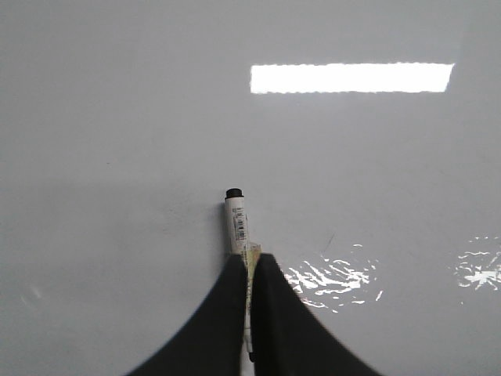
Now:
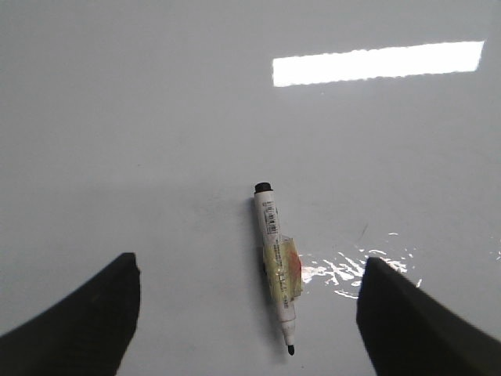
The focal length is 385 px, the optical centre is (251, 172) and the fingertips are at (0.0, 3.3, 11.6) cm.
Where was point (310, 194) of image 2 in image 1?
[280, 203]
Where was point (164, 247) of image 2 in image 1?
[128, 249]
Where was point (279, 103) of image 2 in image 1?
[256, 110]
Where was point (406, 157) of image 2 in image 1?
[374, 172]
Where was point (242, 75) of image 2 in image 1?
[220, 79]
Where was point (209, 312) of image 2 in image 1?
[172, 317]
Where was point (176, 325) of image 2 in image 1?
[137, 329]
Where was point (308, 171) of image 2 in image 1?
[279, 179]
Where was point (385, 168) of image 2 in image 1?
[353, 181]
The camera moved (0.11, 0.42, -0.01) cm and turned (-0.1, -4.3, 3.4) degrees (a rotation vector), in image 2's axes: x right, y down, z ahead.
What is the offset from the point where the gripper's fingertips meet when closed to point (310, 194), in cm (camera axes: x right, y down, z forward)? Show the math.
Match in image 1: (280, 203)
Lens distortion: small
Without the rotation = (280, 203) rotated by (0.1, 4.3, -3.4) degrees = (311, 200)
Disparity in y = 200 - 194 = 6 px, too small to triangulate
Estimated depth ≈ 33.5 cm
Right of the camera = (x - centre x) * depth / focal length = (310 - 251) * 33.5 / 385 = 5.1 cm
Down from the camera = (y - centre y) * depth / focal length = (194 - 172) * 33.5 / 385 = 1.9 cm
Offset = (right, down, depth) - fingertips = (5.1, 1.9, 33.5) - (0.0, 3.3, 11.6) = (5.1, -1.4, 21.9) cm
Between the fingers? no
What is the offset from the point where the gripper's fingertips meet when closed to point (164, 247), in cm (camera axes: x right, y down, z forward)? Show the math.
Match in image 1: (128, 249)
Lens distortion: small
Without the rotation = (128, 249) rotated by (0.1, 4.3, -3.4) degrees = (164, 253)
Disparity in y = 253 - 247 = 6 px, too small to triangulate
Estimated depth ≈ 32.8 cm
Right of the camera = (x - centre x) * depth / focal length = (164 - 251) * 32.8 / 385 = -7.4 cm
Down from the camera = (y - centre y) * depth / focal length = (247 - 172) * 32.8 / 385 = 6.4 cm
Offset = (right, down, depth) - fingertips = (-7.4, 6.4, 32.8) - (0.0, 3.3, 11.6) = (-7.4, 3.1, 21.2) cm
Between the fingers? no
